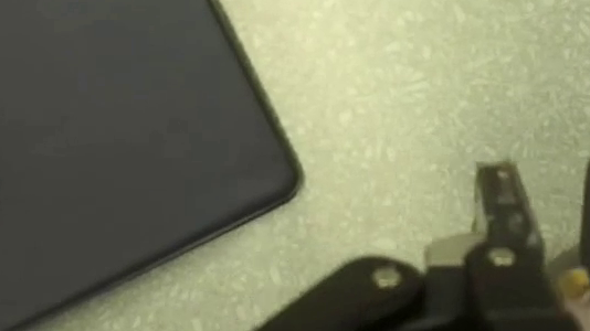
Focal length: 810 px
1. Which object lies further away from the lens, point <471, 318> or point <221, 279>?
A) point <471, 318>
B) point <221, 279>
B) point <221, 279>
